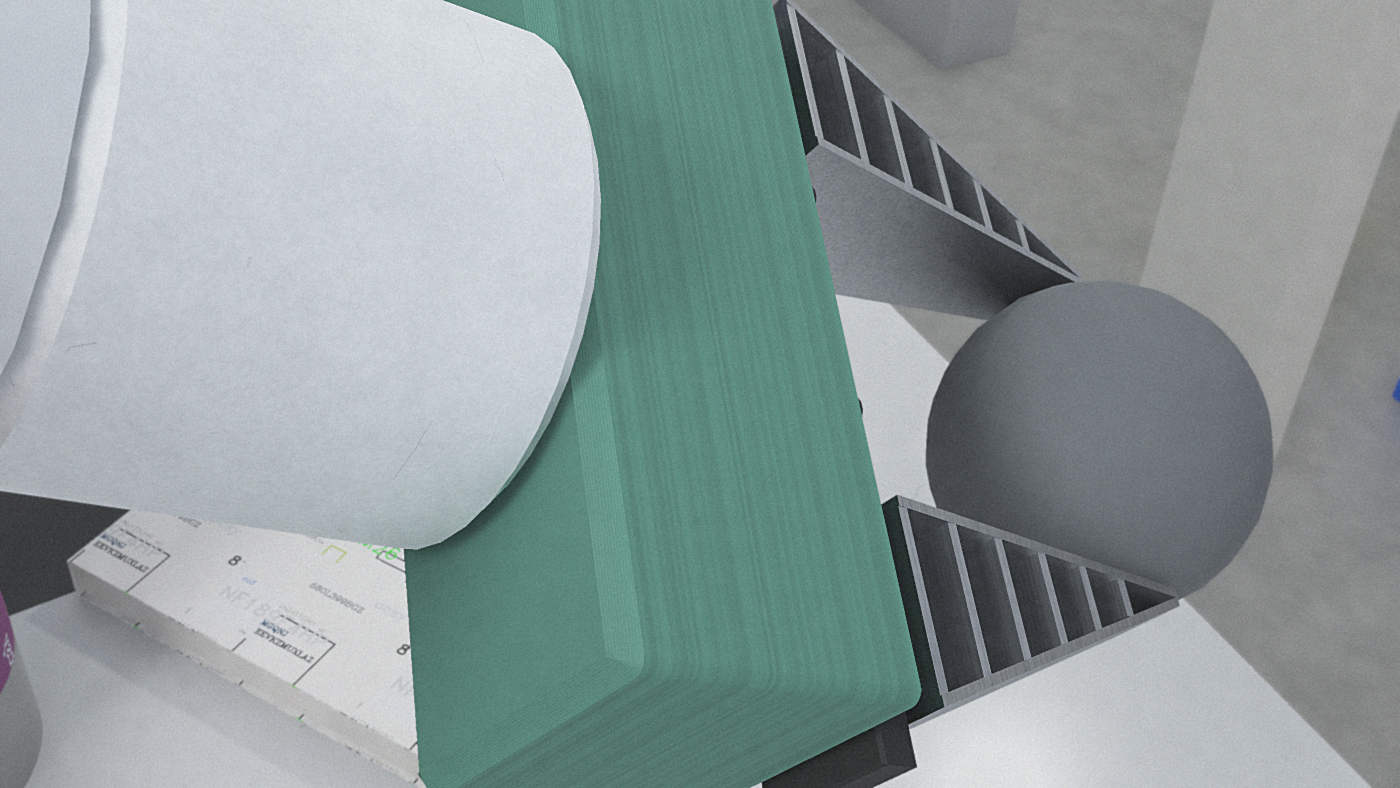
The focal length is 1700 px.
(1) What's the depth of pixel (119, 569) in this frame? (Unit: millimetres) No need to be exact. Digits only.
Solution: 564
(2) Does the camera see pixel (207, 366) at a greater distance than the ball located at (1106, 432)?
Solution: nope
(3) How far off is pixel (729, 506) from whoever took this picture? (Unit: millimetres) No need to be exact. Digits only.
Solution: 193
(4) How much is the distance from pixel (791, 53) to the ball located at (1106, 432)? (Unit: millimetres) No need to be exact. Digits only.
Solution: 75
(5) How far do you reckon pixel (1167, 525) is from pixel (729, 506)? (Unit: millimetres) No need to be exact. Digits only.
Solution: 96
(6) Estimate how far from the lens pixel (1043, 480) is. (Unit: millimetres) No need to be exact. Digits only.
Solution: 262
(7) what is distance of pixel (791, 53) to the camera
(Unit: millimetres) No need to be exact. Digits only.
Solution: 257
